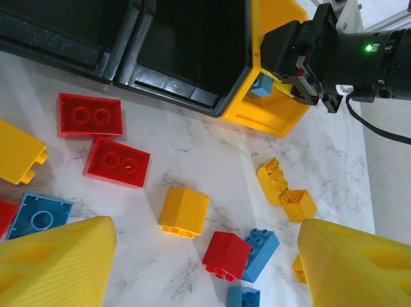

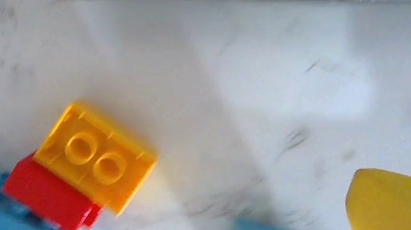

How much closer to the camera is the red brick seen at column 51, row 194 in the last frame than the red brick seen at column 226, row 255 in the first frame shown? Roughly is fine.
9 cm.
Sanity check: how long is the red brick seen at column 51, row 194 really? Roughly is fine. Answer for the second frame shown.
4 cm.
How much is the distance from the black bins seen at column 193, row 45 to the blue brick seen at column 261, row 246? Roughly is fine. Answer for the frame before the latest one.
26 cm.
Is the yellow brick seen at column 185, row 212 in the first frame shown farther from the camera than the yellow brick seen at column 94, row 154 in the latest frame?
Yes.
